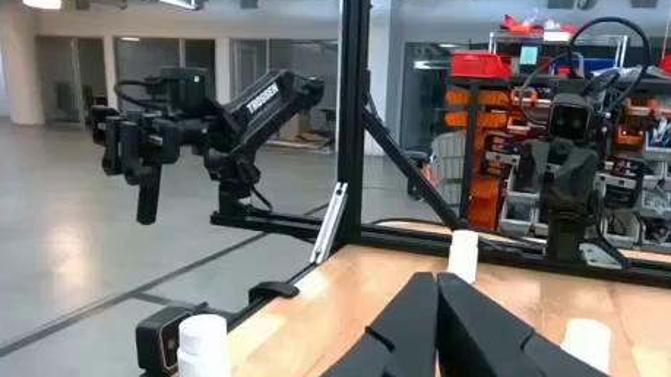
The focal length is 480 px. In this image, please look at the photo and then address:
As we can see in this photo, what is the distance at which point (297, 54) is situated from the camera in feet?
16.679

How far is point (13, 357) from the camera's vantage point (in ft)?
6.448

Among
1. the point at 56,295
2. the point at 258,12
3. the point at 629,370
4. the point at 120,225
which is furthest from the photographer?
the point at 258,12

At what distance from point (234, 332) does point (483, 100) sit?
2296mm

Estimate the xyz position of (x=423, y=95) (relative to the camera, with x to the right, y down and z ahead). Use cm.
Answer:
(93.5, -97.8, 498.1)

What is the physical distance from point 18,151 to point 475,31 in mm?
5260

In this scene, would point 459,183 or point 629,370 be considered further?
point 459,183

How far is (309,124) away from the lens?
5.060 meters

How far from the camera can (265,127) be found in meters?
0.893

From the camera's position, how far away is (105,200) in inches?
169.35

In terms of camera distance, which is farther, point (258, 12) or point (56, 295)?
point (258, 12)

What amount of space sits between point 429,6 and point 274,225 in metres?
4.562

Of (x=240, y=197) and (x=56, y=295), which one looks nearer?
(x=240, y=197)

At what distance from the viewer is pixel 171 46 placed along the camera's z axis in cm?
523.3

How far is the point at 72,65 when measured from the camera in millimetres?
5396

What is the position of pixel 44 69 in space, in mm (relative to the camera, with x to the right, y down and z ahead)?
(-3087, -1265, 5444)

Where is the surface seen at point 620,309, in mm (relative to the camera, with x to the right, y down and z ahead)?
(373, 158, 574)

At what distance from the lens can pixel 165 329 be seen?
43.2cm

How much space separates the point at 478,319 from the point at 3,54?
649.4 cm

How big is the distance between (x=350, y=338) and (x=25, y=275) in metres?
2.843

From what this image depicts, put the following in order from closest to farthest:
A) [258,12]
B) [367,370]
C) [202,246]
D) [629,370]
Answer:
1. [367,370]
2. [629,370]
3. [202,246]
4. [258,12]

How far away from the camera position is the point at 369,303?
594 millimetres

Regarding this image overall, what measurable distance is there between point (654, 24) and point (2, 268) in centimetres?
558.5
